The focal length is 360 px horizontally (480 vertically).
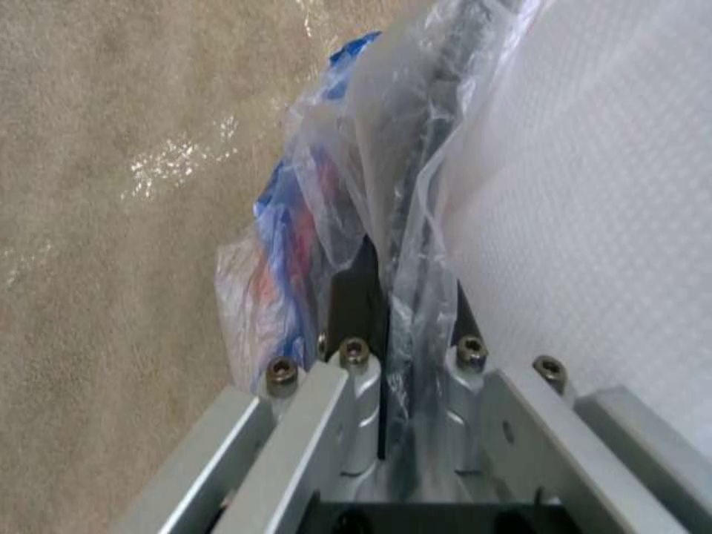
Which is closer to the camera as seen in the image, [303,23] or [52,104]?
[52,104]

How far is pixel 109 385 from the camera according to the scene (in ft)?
1.256

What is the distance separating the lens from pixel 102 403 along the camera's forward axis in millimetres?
379

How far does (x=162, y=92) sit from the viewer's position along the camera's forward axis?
17.01 inches

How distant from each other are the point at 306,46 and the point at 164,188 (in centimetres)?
24.6

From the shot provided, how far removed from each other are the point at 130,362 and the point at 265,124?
0.876 ft

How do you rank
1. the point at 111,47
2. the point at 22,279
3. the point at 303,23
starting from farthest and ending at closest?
1. the point at 303,23
2. the point at 111,47
3. the point at 22,279

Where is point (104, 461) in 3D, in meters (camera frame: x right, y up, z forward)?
(-0.260, -0.153, 0.376)

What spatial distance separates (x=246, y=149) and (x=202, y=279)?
0.136 m

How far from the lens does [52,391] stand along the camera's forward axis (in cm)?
36.4

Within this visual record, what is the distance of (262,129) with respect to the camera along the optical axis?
18.87 inches

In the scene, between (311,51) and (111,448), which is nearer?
(111,448)

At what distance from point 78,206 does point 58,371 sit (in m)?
0.130

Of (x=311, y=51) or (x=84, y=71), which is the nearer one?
(x=84, y=71)

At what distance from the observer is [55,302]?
37.1cm

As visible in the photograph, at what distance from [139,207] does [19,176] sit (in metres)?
0.108

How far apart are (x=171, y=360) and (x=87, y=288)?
101 millimetres

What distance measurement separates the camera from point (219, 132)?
17.91 inches

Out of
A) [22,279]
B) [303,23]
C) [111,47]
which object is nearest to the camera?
[22,279]

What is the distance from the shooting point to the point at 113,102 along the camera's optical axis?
1.342 ft

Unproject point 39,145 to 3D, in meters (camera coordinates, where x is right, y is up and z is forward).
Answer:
(-0.328, 0.094, 0.377)

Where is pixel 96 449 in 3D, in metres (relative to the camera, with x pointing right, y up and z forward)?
(-0.266, -0.142, 0.374)

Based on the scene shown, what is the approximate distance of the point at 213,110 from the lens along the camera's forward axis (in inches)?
17.91
